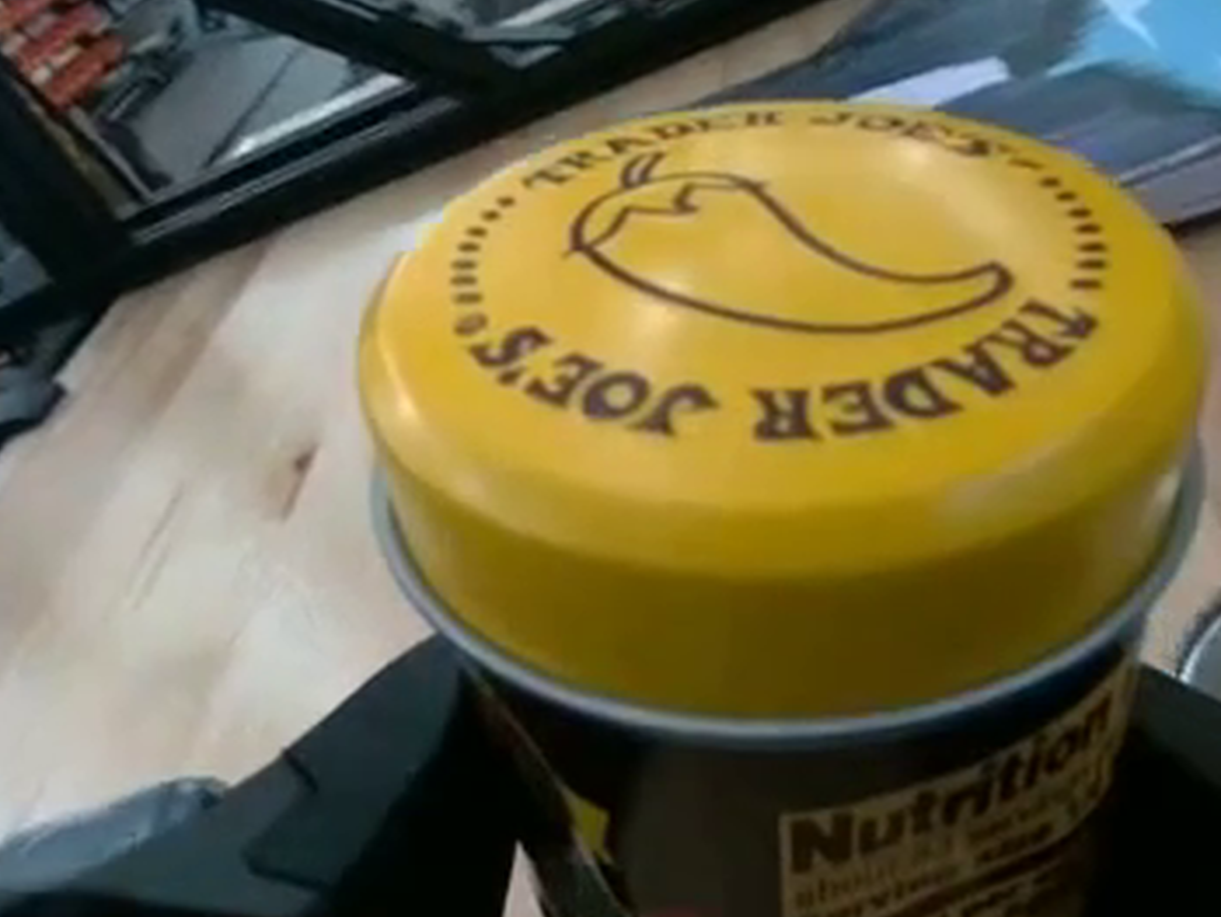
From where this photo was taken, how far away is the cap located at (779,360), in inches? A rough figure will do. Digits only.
2
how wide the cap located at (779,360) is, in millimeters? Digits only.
41
